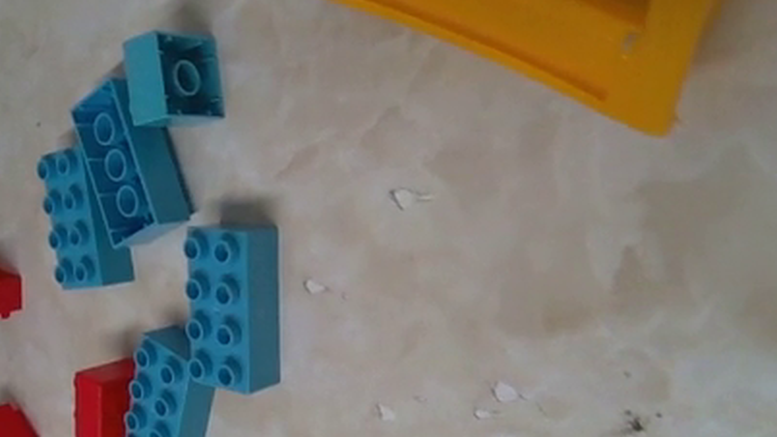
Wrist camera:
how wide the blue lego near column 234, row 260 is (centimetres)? It's about 3.6 centimetres across.
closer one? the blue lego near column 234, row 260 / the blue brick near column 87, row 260 That would be the blue lego.
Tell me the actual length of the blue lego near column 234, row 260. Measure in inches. My estimate is 2.4 inches.
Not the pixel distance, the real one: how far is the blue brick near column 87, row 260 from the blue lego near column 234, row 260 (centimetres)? About 9.2 centimetres.
